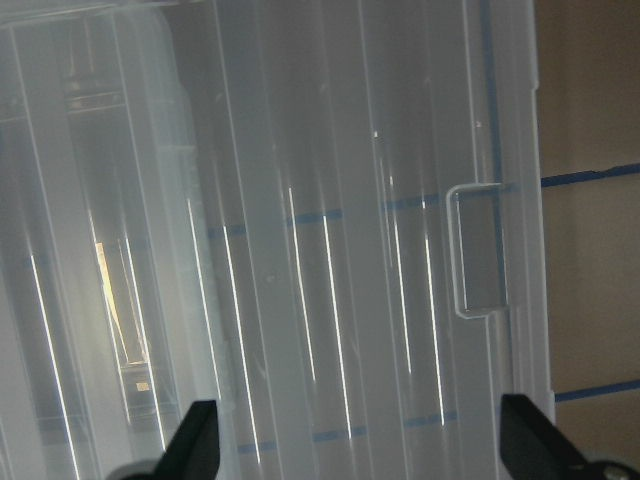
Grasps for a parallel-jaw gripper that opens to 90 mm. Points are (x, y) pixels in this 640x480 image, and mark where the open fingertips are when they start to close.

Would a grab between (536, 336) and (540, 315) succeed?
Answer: No

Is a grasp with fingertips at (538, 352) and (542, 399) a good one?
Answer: No

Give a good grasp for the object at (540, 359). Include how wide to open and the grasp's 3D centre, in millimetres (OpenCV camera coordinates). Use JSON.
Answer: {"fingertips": [[525, 345], [550, 342]], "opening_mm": 29, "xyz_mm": [233, 112, 501]}

